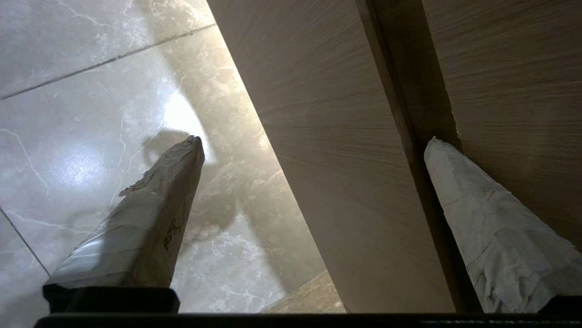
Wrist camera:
Input: please estimate depth for the spot at pixel <352, 179>
Answer in cm.
Output: 20.2
Input: Which is at less depth: the spot at pixel <556, 281> or the spot at pixel <510, 136>?
Output: spot at pixel <556, 281>
Input: the depth at the spot at pixel <282, 266>? Answer in cm.
Output: 65.9
Input: Is the spot at pixel <93, 106> or is the spot at pixel <385, 48> the farther one from the camera?
Output: spot at pixel <93, 106>
